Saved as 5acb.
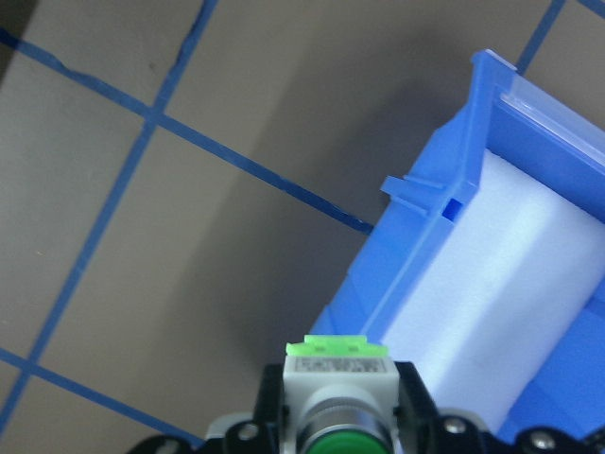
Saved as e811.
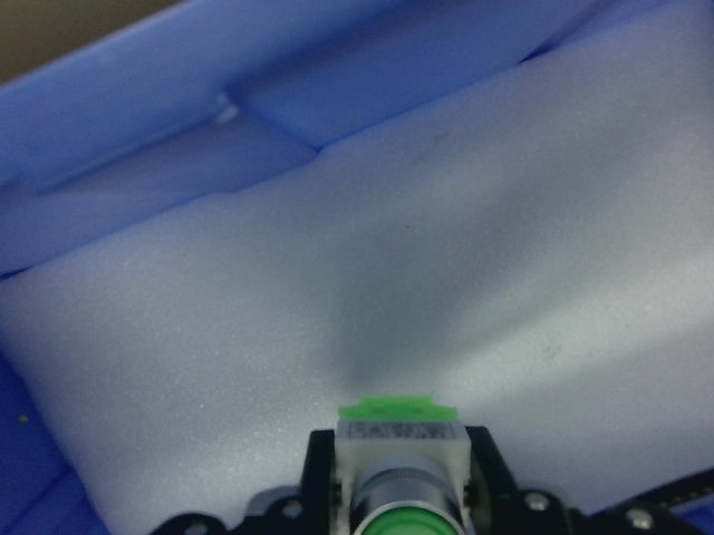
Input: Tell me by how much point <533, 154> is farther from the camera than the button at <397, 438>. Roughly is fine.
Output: 0.07 meters
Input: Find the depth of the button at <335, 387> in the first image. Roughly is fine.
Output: 0.14 meters
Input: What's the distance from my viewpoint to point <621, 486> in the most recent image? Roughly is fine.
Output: 0.23 meters
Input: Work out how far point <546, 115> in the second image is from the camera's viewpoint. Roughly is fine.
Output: 0.21 meters
